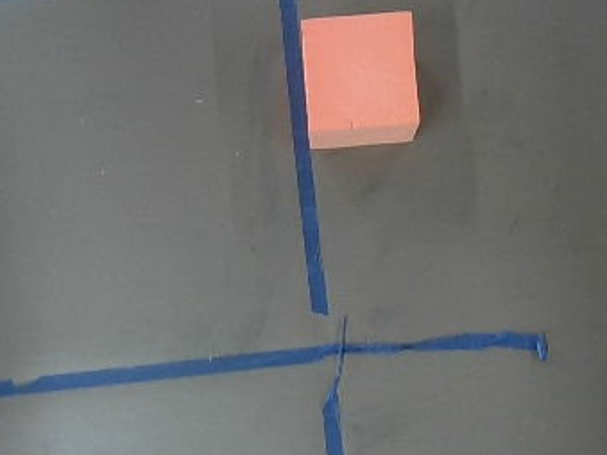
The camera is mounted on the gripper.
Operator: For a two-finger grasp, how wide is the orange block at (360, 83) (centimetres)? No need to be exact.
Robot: 6 cm
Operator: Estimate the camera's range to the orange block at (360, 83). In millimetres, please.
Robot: 448 mm
